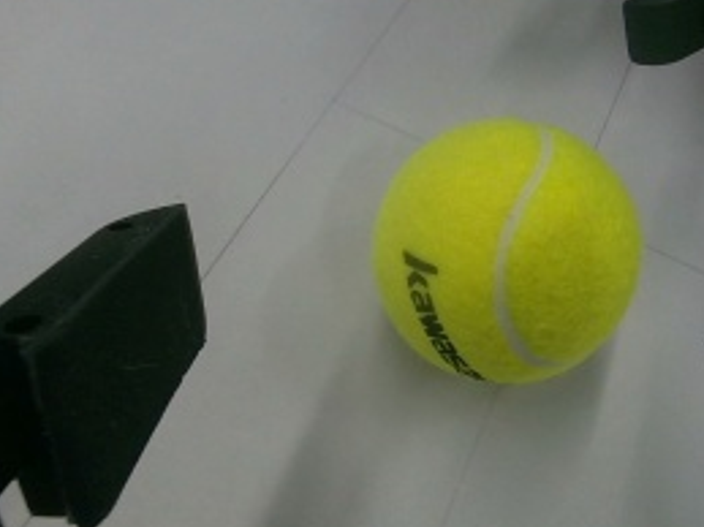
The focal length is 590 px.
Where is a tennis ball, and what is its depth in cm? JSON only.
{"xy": [506, 234], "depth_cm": 12.4}
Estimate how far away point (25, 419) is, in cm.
6.4
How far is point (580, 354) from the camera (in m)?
0.139
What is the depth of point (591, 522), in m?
0.160
